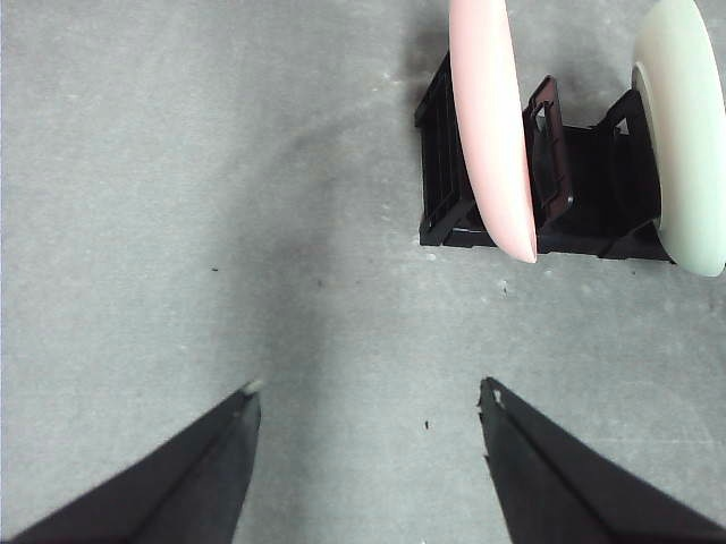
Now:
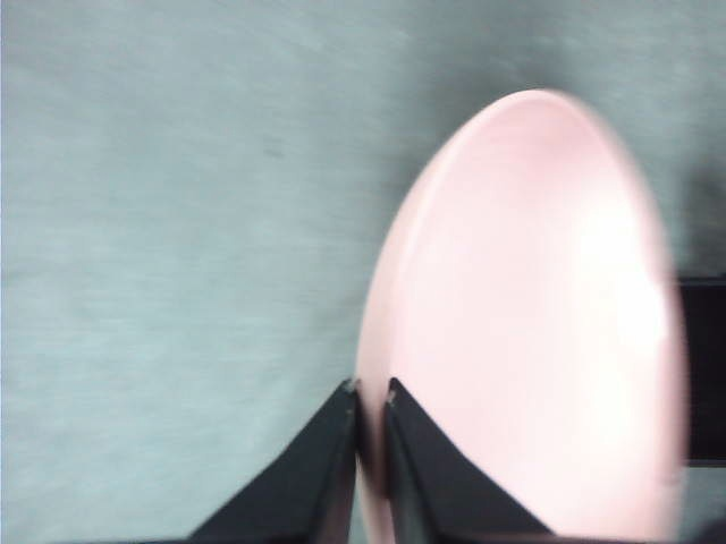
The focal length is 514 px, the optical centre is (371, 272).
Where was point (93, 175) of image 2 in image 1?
out of view
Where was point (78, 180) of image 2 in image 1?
out of view
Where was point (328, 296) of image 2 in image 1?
[299, 108]
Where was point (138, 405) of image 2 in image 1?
[106, 173]
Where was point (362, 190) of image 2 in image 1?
[329, 37]
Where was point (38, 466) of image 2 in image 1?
out of view
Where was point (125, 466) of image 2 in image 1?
[86, 226]
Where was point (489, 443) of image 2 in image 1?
[490, 72]
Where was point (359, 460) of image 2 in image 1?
on the gripper
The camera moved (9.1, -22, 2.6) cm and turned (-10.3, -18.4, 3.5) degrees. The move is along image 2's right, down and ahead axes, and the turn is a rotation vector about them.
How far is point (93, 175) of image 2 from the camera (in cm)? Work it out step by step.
Match in image 1: out of view, so can't triangulate
Depth by eye ≈ 38.5 cm
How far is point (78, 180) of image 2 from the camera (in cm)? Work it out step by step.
Match in image 1: out of view, so can't triangulate
Depth by eye ≈ 38.6 cm
